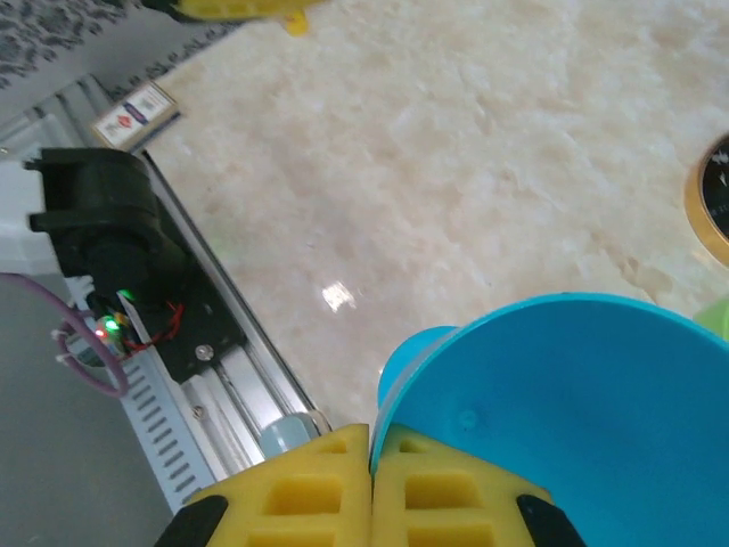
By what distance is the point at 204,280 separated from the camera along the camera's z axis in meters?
0.41

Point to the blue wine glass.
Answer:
(568, 422)

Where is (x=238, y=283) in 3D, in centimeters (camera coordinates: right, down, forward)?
(-11.6, 0.4, 41.1)

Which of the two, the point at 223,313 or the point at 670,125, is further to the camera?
the point at 670,125

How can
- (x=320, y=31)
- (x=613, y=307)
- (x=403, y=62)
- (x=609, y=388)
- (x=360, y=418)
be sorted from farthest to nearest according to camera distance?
(x=320, y=31) → (x=403, y=62) → (x=360, y=418) → (x=609, y=388) → (x=613, y=307)

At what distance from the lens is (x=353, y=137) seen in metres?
0.46

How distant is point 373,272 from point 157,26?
1.438 feet

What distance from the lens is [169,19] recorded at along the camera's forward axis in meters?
0.56

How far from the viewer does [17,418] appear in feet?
1.29

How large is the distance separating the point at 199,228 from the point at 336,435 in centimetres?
39.7

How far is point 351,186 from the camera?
1.431 feet

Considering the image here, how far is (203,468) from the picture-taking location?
352 mm

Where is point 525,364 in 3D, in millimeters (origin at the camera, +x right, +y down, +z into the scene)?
(44, 23, 122)

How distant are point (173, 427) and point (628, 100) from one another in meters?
0.52

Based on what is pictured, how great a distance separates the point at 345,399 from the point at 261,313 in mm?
107

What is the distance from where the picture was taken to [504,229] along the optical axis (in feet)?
1.31

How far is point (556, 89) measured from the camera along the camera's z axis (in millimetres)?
449

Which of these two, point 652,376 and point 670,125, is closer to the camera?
point 652,376
